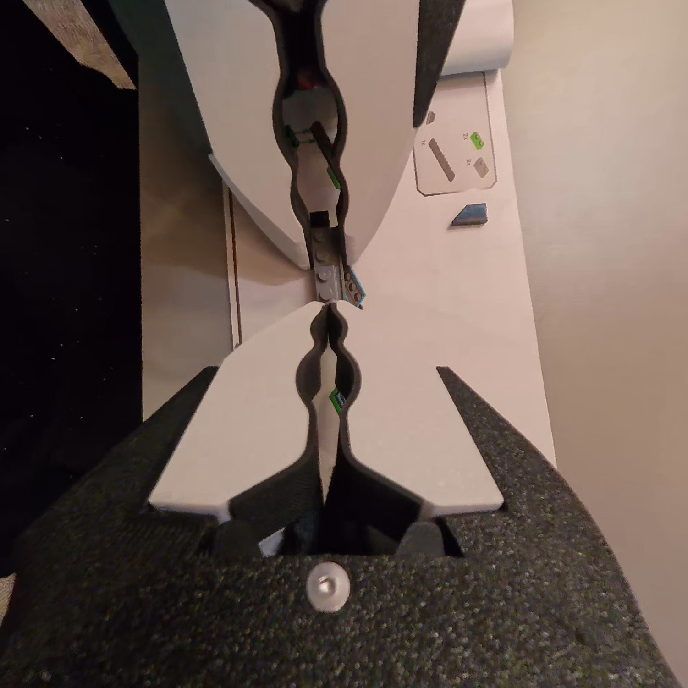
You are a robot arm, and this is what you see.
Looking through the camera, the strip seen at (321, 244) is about 15 cm away.
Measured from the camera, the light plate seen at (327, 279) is 15 cm away.
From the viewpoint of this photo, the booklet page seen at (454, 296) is 16 cm away.
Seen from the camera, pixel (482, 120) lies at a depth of 16 cm.
